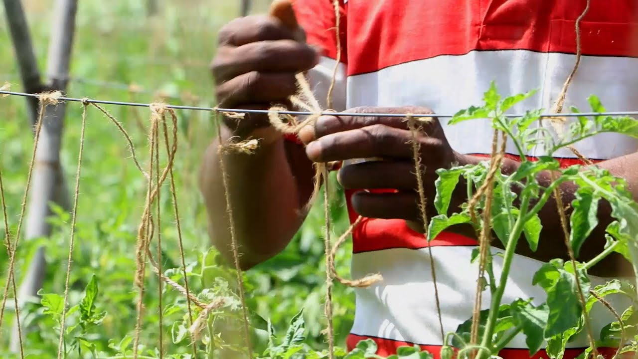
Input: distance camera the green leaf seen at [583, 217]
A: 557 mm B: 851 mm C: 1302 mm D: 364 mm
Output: B
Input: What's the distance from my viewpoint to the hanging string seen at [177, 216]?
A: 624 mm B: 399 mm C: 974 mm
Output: C
